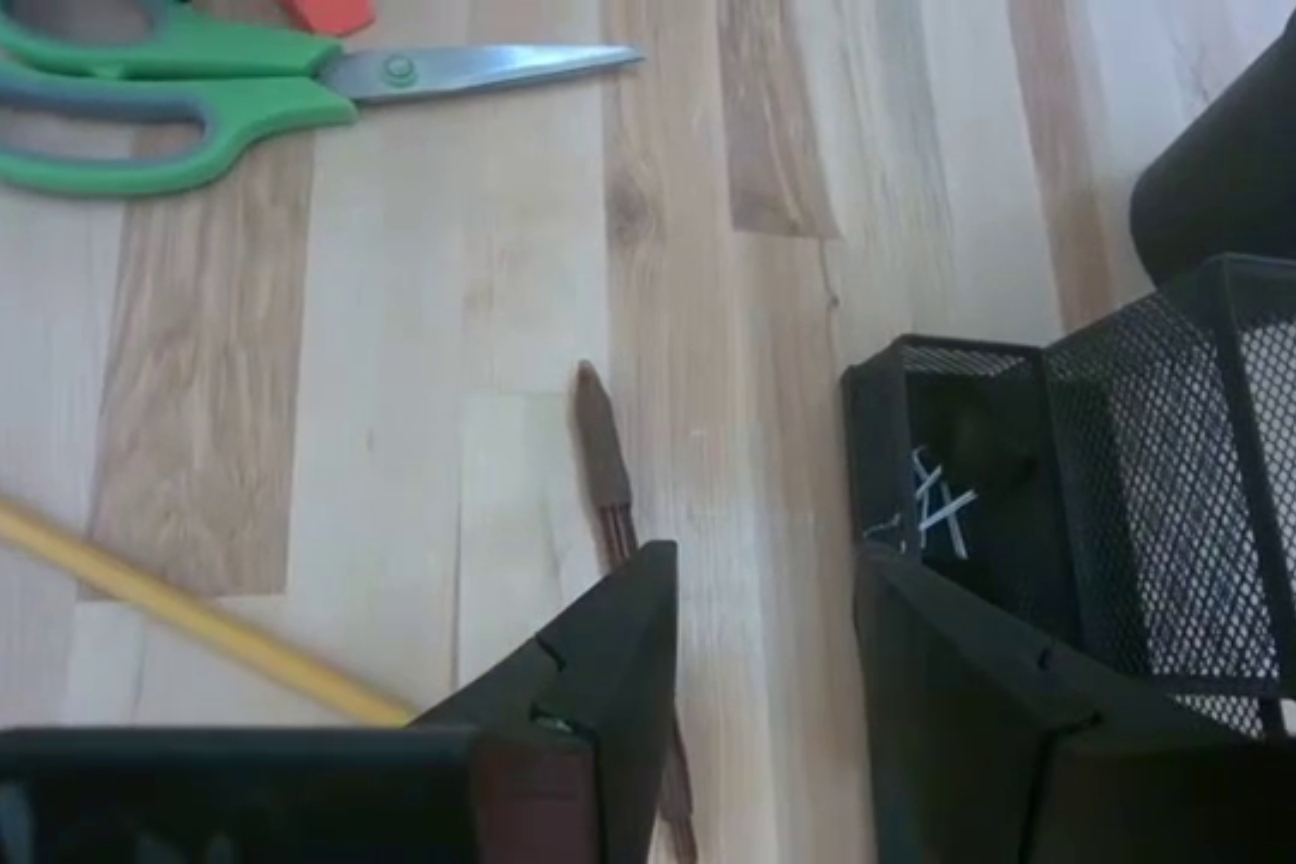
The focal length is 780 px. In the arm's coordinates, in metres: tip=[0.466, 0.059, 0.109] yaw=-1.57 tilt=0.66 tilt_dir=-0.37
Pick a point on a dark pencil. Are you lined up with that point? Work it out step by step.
Dark pencil: at (608, 481)
Where the gripper would land if it went straight down: (614, 605)
Offset right in the image ≈ -0.004 m
Offset up in the image ≈ 0.035 m
Image right, in the arm's axes = (cos(yaw), sin(yaw)) = (cos(-1.57), sin(-1.57)) = (0.001, -1.000)
Image up, in the arm's axes = (-sin(yaw), cos(yaw)) = (1.000, 0.001)
Move = offset right · image right + offset up · image up = -0.004 · (0.001, -1.000) + 0.035 · (1.000, 0.001) = (0.035, 0.004) m
Goal = tip + move = (0.466, 0.059) + (0.035, 0.004) = (0.501, 0.063) m
Distance to move = √(0.035² + 0.004²) = 0.035 m
Lined up (within 0.02 m)? 0.035 ≥ 0.02, so no
